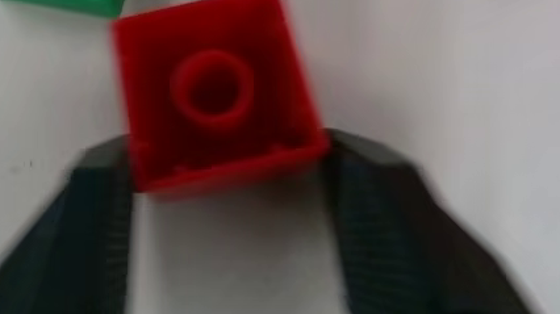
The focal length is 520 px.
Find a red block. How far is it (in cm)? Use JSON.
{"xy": [228, 133], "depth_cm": 10.0}
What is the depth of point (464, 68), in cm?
11.5
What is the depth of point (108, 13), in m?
0.124
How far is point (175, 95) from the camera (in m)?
0.095
